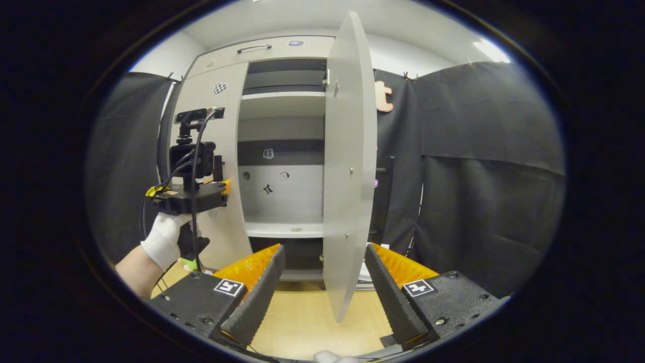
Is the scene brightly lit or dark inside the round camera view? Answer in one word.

Bright

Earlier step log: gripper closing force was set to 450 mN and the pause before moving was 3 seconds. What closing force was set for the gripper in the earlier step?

The gripper closing force was set to 450 mN.

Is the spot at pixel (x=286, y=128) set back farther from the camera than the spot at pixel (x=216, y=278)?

Yes.

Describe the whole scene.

A pale cabinet with shelves stands in a space lined with black curtains, and one of its doors is open. On the left, a white-gloved hand holds a black device with a camera and cables. The two jaws of a gripper with orange parts reach in from the bottom of the view.

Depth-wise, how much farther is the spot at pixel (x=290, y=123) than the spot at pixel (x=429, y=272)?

Approximately 56.8cm.

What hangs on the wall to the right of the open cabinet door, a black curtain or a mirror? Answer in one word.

Curtain

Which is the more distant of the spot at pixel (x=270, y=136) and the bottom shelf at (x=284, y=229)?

The spot at pixel (x=270, y=136).

